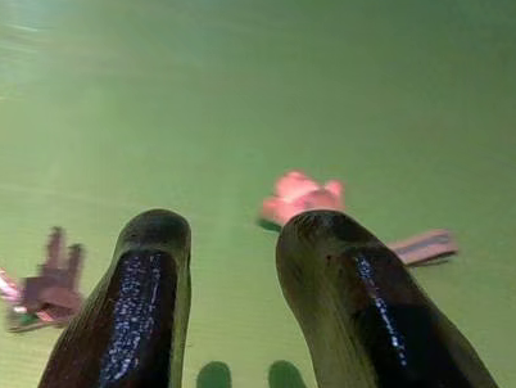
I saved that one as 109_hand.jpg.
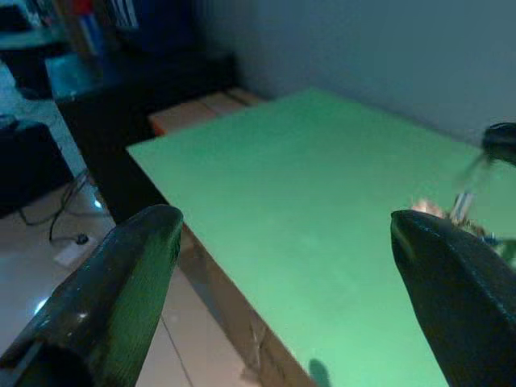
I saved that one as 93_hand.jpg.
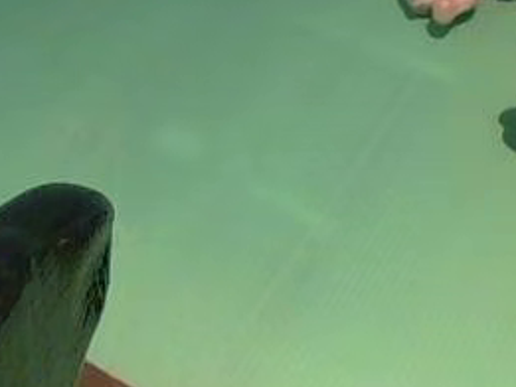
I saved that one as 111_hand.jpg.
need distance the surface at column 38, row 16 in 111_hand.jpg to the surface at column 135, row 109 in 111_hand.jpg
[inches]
Approx. 3.5 in.
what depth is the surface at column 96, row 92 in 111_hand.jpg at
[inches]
Approx. 14.3 in.
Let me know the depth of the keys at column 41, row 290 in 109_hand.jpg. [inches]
Approx. 8.6 in.
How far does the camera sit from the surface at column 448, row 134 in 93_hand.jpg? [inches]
Approx. 21.3 in.
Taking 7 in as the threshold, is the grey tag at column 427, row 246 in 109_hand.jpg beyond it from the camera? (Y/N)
Y.
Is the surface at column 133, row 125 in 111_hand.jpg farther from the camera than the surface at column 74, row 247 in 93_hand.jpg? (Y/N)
N.
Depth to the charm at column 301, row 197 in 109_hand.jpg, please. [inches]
Approx. 10.1 in.
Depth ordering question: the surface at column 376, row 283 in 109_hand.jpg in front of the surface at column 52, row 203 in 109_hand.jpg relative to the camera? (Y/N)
Y.
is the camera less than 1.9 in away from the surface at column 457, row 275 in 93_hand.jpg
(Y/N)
N.
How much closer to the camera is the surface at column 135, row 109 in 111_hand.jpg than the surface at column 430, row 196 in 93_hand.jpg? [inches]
2.7 in.
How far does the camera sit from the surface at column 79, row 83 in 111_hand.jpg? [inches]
Approx. 14.4 in.
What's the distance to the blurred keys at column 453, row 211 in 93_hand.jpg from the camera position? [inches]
Approx. 15.2 in.
